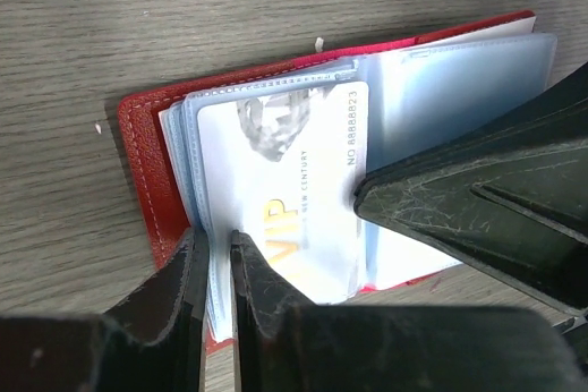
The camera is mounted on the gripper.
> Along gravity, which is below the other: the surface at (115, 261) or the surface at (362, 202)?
surface at (115, 261)
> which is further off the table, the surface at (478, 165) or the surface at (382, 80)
surface at (478, 165)
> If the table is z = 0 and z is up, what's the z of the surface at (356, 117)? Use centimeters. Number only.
1.7
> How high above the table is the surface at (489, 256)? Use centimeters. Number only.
5.0
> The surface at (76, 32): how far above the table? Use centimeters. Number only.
0.0
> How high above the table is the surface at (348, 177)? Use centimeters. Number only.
1.7
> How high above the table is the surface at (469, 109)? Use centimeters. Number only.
2.1
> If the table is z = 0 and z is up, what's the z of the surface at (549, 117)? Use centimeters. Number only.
5.2
